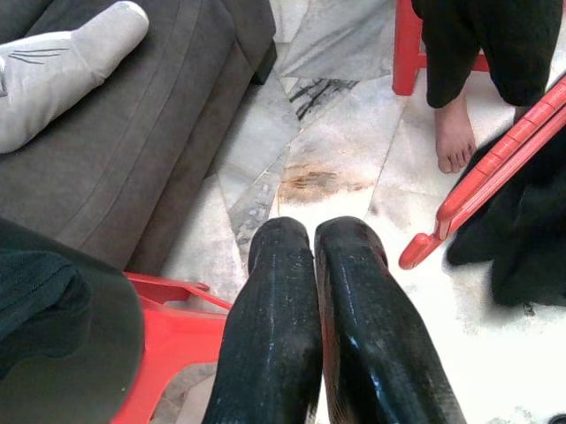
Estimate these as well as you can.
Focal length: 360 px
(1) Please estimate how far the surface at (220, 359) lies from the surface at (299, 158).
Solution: 90.0 cm.
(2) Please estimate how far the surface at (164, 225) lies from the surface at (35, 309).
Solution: 61.7 cm.
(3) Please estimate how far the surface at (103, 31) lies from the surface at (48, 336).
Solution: 60.0 cm.
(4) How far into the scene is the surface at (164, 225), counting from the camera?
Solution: 82.3 cm.
